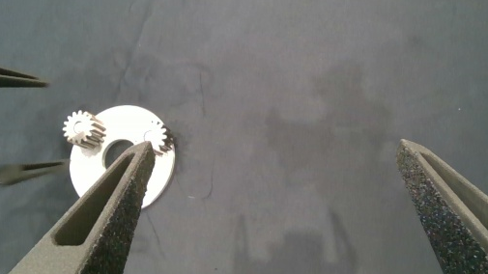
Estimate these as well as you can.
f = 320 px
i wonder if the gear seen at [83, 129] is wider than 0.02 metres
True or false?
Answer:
True
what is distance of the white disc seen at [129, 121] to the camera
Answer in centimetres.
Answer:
Around 40.4 centimetres
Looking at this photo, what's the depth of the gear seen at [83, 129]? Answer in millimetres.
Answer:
Around 385 millimetres
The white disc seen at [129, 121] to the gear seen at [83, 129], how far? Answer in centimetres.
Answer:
Around 5.4 centimetres
